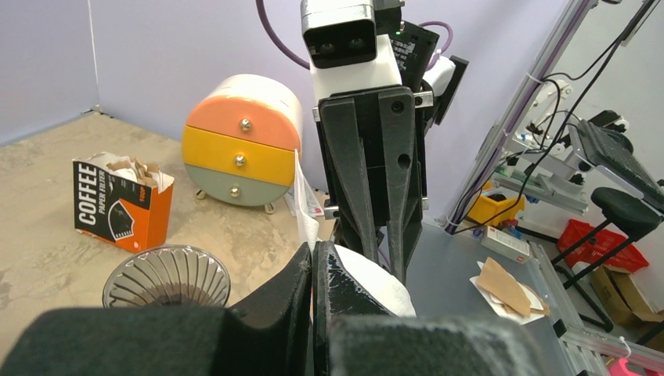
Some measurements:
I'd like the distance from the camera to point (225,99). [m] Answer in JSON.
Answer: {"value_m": 0.601}
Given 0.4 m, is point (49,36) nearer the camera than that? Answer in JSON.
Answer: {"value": false}
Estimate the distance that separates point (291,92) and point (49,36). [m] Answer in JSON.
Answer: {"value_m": 0.559}
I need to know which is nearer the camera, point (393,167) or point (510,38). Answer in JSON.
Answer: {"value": "point (393,167)"}
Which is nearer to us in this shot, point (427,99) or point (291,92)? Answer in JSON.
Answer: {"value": "point (427,99)"}
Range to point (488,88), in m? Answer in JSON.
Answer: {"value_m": 0.736}
